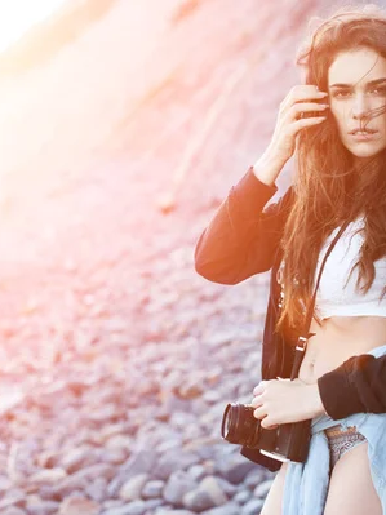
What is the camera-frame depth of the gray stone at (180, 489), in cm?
554.7
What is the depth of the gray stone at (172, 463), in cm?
591.4
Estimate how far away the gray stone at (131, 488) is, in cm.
565.6
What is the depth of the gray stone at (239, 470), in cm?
580.1
